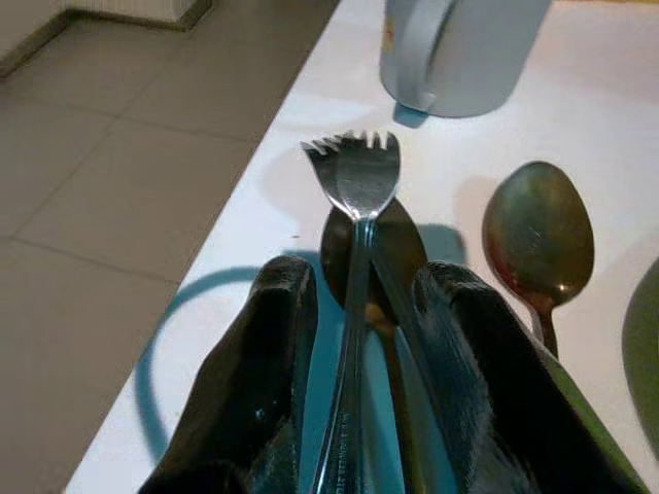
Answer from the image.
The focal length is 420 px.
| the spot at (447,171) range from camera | 20.4 centimetres |
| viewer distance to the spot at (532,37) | 19.4 centimetres |
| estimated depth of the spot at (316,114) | 23.4 centimetres |
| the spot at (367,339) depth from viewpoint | 15.1 centimetres |
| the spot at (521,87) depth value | 24.3 centimetres |
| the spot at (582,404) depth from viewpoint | 6.2 centimetres |
